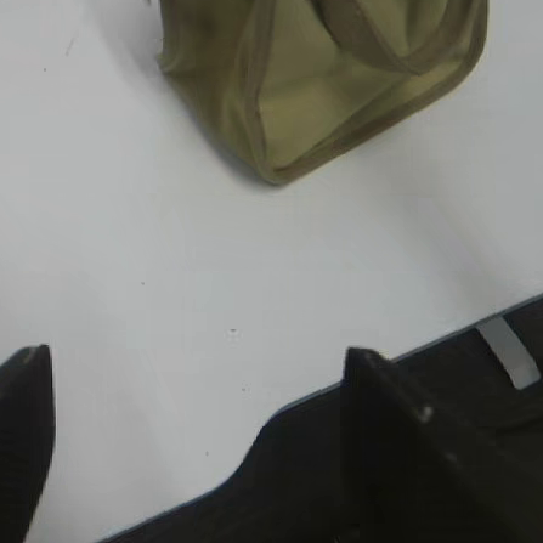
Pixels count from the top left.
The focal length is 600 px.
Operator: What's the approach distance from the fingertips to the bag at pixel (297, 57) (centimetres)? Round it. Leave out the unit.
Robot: 25
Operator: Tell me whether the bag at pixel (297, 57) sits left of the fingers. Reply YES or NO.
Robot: NO
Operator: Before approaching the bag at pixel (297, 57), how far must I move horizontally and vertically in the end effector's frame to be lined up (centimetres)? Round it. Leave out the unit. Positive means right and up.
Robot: 6, 4
